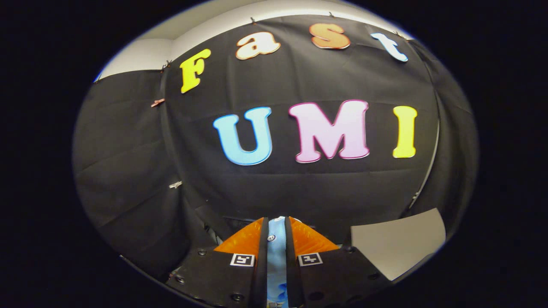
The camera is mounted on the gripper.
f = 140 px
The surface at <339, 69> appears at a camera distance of 45 cm.
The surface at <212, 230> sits 105 cm from the camera.
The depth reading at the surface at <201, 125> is 68 cm.
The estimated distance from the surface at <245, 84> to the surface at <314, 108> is 34 cm.
